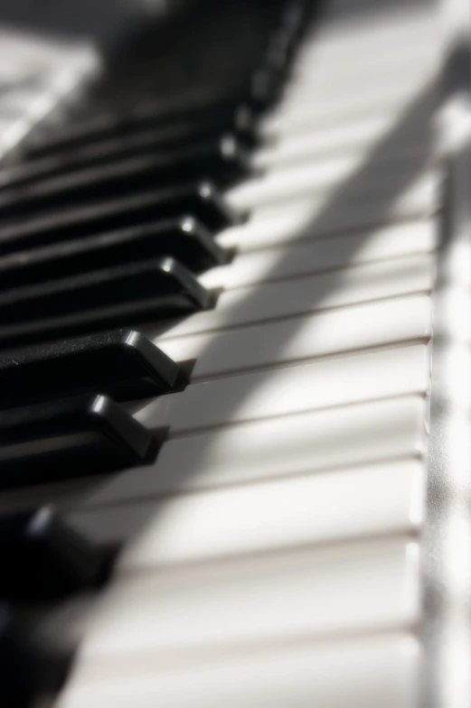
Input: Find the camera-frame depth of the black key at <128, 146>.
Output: roughly 31.0 cm
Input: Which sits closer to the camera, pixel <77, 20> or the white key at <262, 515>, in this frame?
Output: the white key at <262, 515>
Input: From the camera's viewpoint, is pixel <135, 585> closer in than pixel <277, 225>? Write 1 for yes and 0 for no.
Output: 1
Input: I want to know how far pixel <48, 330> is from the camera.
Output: roughly 24.1 cm
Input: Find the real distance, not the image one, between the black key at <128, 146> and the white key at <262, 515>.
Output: roughly 14.9 cm
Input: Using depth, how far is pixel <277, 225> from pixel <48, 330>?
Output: roughly 5.8 cm
